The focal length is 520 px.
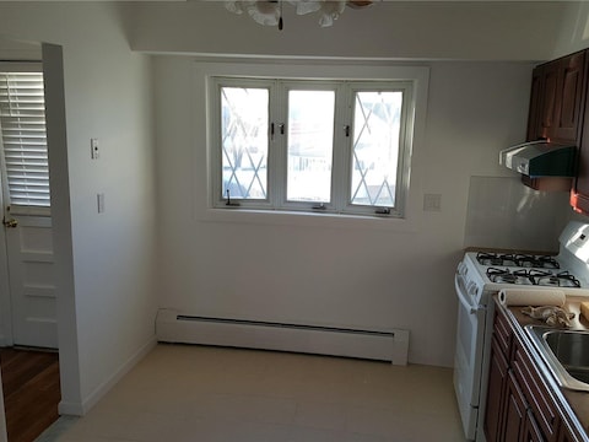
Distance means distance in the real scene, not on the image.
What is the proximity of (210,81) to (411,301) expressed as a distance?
214 cm

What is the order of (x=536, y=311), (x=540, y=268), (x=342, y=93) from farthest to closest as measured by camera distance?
(x=342, y=93), (x=540, y=268), (x=536, y=311)

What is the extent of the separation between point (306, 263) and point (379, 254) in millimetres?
539

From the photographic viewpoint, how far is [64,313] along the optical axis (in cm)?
296

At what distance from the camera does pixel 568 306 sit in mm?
2432

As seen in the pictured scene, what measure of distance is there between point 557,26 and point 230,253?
2589 millimetres

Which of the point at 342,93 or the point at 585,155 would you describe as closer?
the point at 585,155

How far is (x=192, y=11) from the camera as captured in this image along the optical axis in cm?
331

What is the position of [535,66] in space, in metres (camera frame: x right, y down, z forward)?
(1.52, -0.97, 3.23)

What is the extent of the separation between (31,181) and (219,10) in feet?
5.73

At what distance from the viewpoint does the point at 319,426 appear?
2985mm

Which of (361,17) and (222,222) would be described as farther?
(222,222)

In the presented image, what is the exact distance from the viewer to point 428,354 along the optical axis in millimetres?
3743

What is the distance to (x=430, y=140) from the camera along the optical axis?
3.46 m

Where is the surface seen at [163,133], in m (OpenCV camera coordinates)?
(-0.94, -0.63, 3.79)

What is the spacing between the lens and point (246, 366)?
3687mm

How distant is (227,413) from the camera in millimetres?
3117

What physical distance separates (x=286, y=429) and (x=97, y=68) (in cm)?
232

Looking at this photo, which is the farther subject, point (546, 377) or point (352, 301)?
point (352, 301)

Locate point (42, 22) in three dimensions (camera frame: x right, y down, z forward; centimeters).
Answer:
(-121, -95, 254)

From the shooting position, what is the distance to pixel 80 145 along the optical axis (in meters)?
2.88

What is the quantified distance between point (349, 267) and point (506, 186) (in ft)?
3.97

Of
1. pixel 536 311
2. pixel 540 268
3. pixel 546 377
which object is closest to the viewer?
pixel 546 377
